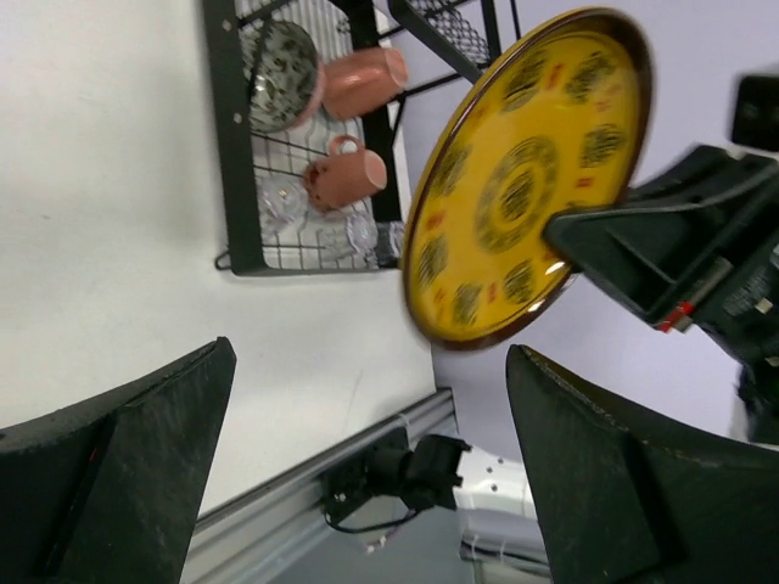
Question: Relative to the gripper in the camera image, which side does the mug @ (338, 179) occupy, left or right?
Answer: Left

Question: Suppose the mug stays put and the gripper edges left from the camera's view. Does the gap between them shrink?
Answer: Yes

